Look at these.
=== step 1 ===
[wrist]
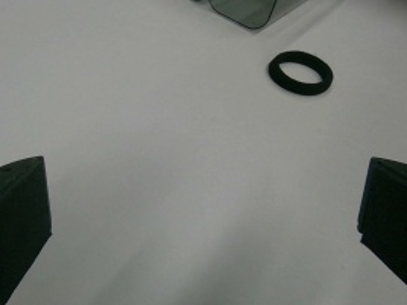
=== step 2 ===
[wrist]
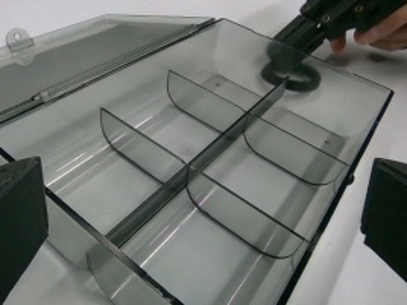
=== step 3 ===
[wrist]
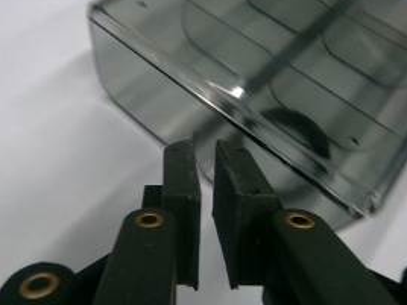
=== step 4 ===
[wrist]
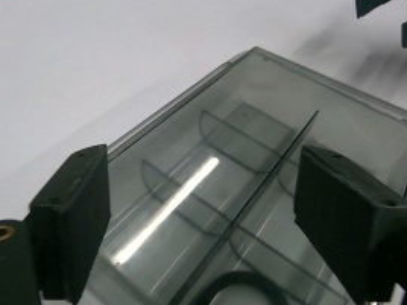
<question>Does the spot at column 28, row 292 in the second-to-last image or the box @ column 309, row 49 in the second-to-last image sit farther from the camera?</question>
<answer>The box @ column 309, row 49 in the second-to-last image.</answer>
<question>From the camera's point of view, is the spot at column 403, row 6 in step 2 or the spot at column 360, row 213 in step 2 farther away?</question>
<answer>The spot at column 403, row 6 in step 2.</answer>
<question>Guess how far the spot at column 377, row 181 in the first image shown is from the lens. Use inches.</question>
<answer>3.5 inches.</answer>
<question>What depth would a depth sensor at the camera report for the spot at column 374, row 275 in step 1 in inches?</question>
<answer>6.3 inches.</answer>
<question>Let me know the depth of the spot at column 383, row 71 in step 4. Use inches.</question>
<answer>13.6 inches.</answer>
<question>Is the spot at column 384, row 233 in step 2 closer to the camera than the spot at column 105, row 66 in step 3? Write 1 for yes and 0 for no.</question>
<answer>1</answer>
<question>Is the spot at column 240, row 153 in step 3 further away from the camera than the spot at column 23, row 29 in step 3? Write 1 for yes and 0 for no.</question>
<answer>0</answer>
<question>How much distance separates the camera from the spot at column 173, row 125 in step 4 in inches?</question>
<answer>7.8 inches.</answer>
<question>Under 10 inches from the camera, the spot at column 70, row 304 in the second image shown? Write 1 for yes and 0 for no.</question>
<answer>1</answer>
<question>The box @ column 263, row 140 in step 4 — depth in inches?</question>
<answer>9.8 inches.</answer>
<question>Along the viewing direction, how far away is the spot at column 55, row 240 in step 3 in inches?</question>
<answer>5.0 inches.</answer>
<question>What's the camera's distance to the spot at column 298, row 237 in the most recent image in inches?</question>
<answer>7.8 inches.</answer>
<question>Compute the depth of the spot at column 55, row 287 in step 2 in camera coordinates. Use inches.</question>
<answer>5.2 inches.</answer>
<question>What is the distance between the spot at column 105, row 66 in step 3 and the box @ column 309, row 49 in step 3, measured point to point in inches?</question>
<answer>5.1 inches.</answer>
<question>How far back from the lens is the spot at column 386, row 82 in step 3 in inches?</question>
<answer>8.1 inches.</answer>
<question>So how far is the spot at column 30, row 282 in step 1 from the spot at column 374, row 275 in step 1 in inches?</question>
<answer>5.9 inches.</answer>
